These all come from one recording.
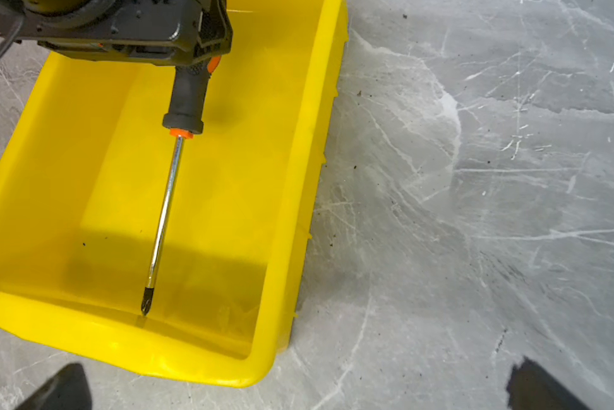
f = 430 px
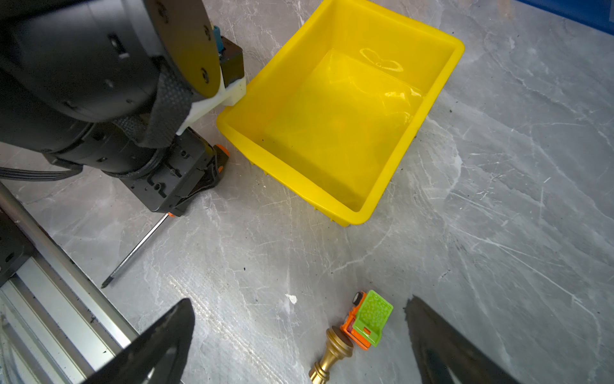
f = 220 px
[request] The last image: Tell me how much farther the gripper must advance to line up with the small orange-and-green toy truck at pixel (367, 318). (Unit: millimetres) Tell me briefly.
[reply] Close to 76 millimeters.
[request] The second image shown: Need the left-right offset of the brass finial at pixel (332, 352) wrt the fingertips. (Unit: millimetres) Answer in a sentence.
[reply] It's 29 millimeters right.
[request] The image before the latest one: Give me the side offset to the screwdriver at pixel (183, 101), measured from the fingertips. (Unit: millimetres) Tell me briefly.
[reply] Estimate: 68 millimeters left.
